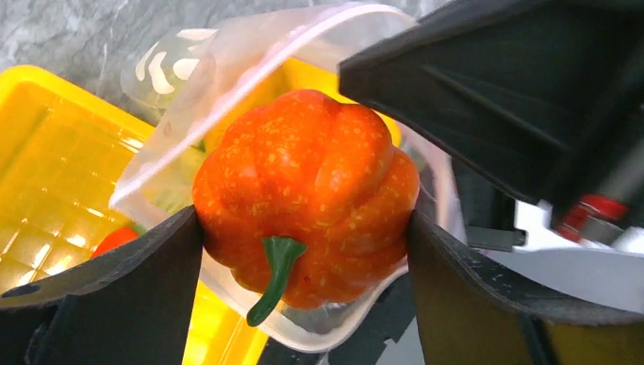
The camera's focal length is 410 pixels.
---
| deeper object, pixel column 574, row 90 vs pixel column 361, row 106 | Pixel column 361, row 106 |
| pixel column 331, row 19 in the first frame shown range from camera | 4.6 inches |
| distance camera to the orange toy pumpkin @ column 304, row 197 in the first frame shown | 4.9 inches |
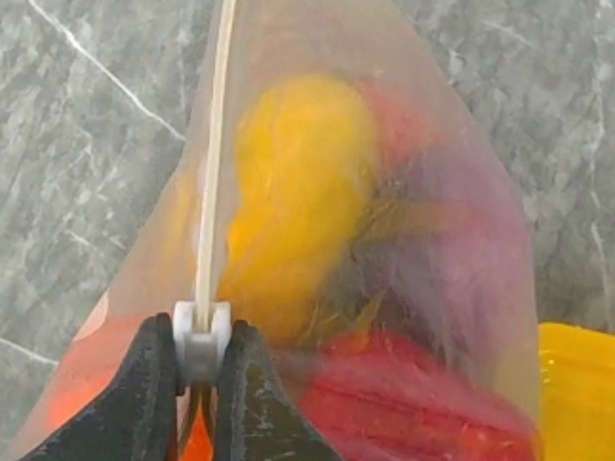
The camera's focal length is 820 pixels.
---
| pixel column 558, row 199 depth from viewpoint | 14.8 inches |
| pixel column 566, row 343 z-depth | 11.8 inches |
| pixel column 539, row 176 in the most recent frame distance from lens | 14.9 inches |
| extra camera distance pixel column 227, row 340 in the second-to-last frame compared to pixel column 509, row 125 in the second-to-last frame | 9.1 inches |
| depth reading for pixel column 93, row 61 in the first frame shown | 13.4 inches |
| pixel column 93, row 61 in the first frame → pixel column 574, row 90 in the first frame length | 14.2 inches |
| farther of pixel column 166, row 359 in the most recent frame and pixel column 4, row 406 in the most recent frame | Pixel column 4, row 406 in the most recent frame |
